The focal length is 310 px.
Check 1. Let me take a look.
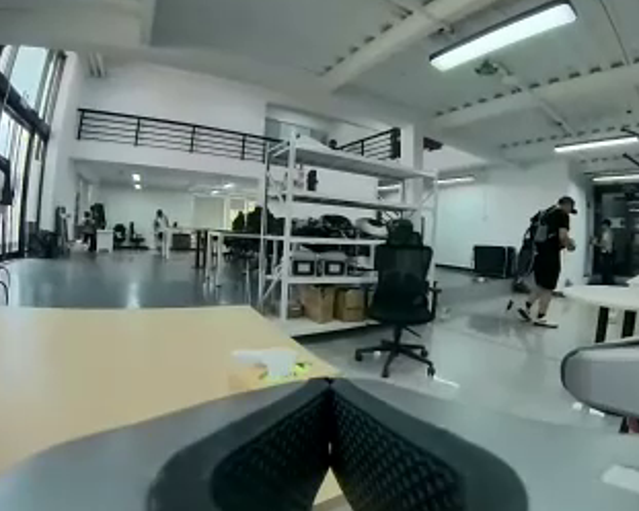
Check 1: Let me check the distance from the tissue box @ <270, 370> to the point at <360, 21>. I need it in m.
Around 2.78 metres.
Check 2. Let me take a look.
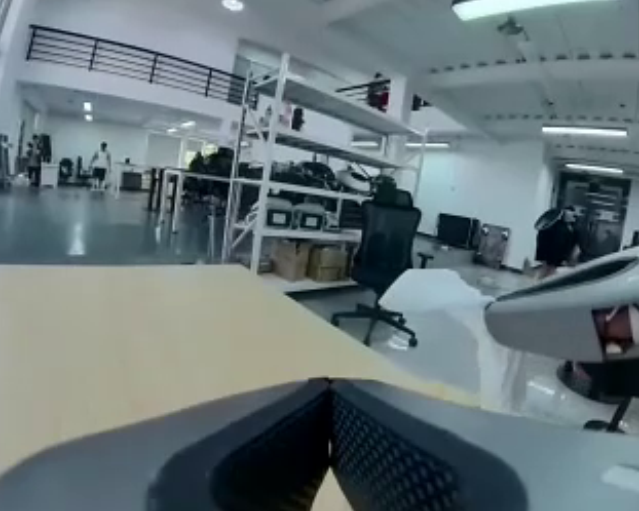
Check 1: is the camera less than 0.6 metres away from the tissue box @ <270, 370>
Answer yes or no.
Yes.
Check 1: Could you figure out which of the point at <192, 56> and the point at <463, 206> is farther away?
The point at <463, 206> is the more distant one.
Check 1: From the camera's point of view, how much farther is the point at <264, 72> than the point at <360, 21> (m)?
Something like 0.65 metres.
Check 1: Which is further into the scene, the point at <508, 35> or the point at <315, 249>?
the point at <315, 249>
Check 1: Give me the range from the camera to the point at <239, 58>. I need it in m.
The depth is 2.68 metres.
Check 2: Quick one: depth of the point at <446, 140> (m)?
I'd say 5.07 metres.
